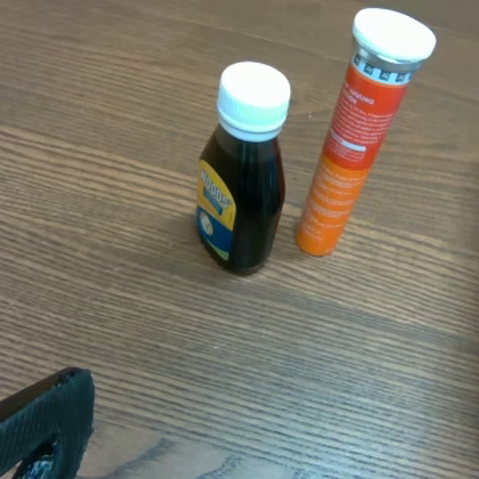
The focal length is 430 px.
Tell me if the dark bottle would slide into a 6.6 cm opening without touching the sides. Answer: yes
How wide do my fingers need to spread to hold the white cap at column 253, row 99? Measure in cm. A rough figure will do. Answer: Somewhere near 3 cm.
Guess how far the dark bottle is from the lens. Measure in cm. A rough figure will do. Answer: 20 cm, roughly.
